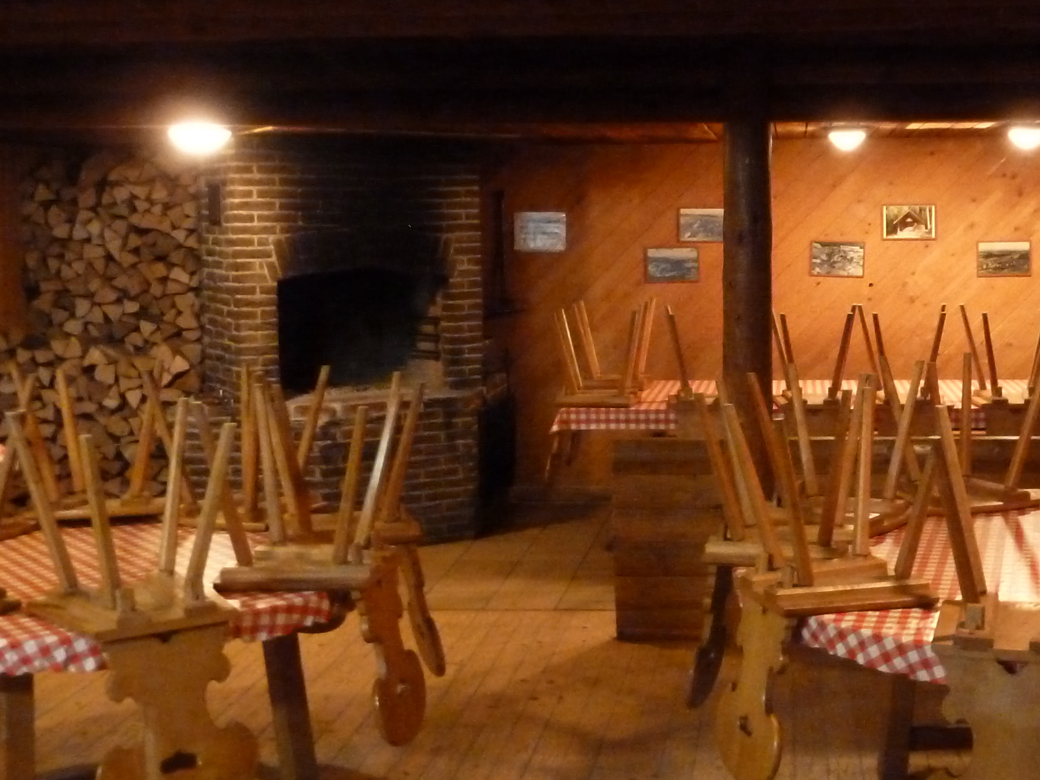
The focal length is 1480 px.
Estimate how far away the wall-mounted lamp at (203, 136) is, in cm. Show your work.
Endpoints: (166, 138), (232, 138)
True size ≈ 28.5 cm
Size in pixels = 232 - 166 = 66 px
Depth = focal length * true size / size in pixels = 1480 * 28.5 / 66 = 639.1 cm
